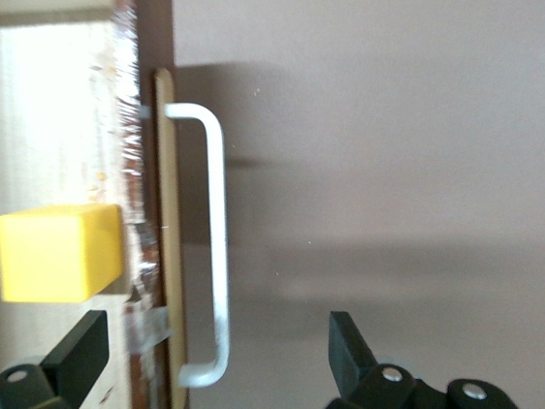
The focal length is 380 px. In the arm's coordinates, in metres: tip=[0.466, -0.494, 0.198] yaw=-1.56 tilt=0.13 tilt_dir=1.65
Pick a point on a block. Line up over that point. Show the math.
Block: at (60, 252)
Going straight down, the gripper lands at: (258, 224)
Offset right in the image ≈ -0.094 m
Offset up in the image ≈ 0.020 m, ignoring height (the point only appears below the landing spot because of the viewpoint)
Image right, in the arm's axes = (cos(yaw), sin(yaw)) = (cos(-1.56), sin(-1.56)) = (0.011, -1.000)
Image up, in the arm's axes = (-sin(yaw), cos(yaw)) = (1.000, 0.011)
Move = offset right × image right + offset up × image up = -0.094 × (0.011, -1.000) + 0.020 × (1.000, 0.011) = (0.019, 0.094) m
New position = tip + move = (0.466, -0.494) + (0.019, 0.094) = (0.485, -0.400) m
Distance to move = √(0.019² + 0.094²) = 0.096 m
Already lined up (within 0.02 m)? 0.096 ≥ 0.02, so no
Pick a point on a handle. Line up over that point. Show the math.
Handle: at (217, 235)
Going straight down, the gripper lands at: (258, 224)
Offset right in the image ≈ -0.011 m
Offset up in the image ≈ 0.025 m, ignoring height (the point only appears below the landing spot because of the viewpoint)
Image right, in the arm's axes = (cos(yaw), sin(yaw)) = (cos(-1.56), sin(-1.56)) = (0.011, -1.000)
Image up, in the arm's axes = (-sin(yaw), cos(yaw)) = (1.000, 0.011)
Move = offset right × image right + offset up × image up = -0.011 × (0.011, -1.000) + 0.025 × (1.000, 0.011) = (0.025, 0.011) m
New position = tip + move = (0.466, -0.494) + (0.025, 0.011) = (0.491, -0.483) m
Distance to move = √(0.025² + 0.011²) = 0.027 m
Already lined up (within 0.02 m)? 0.027 ≥ 0.02, so no
